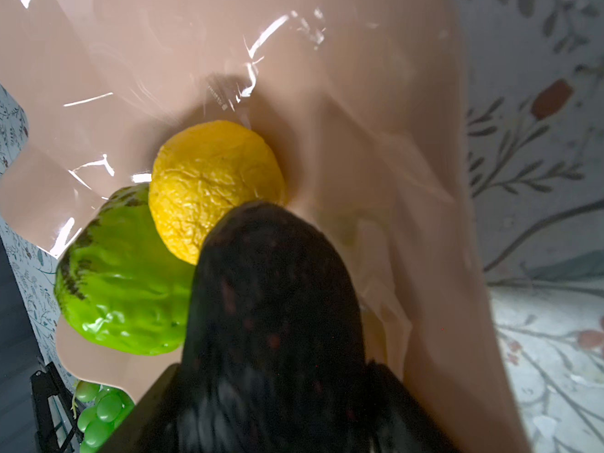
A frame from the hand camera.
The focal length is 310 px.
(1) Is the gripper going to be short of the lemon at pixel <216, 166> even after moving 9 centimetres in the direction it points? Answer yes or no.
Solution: No
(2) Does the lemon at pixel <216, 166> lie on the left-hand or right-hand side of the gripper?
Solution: Left
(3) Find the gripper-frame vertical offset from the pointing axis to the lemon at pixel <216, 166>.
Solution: 5.2 centimetres up
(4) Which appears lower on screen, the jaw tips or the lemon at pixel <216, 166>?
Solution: The jaw tips
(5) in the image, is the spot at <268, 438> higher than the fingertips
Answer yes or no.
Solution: No
